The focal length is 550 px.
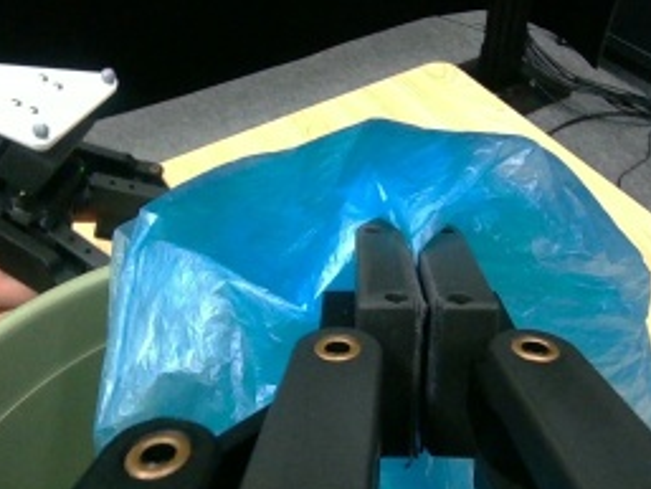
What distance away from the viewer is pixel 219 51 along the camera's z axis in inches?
53.06

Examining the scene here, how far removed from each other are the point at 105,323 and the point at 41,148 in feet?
0.254

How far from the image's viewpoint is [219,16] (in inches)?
50.60

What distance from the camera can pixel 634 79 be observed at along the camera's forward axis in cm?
149.6

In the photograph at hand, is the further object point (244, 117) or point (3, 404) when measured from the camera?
point (244, 117)

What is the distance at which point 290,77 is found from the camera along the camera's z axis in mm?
1517

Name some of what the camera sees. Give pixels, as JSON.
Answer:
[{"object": "bag", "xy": [345, 249]}]

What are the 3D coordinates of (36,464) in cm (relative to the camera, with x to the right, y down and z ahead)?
(-11.0, 8.4, 21.5)

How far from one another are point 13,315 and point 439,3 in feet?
5.223

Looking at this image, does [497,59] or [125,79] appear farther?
[497,59]

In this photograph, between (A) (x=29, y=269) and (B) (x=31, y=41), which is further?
(B) (x=31, y=41)

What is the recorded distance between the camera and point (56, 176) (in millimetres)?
284

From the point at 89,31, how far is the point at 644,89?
4.620ft

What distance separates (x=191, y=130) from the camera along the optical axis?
1.409m

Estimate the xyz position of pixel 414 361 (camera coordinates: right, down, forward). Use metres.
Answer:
(0.013, 0.017, 0.079)

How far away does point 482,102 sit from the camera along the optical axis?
0.578 m

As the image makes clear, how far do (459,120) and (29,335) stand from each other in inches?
18.37

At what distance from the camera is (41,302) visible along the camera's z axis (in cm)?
19.8
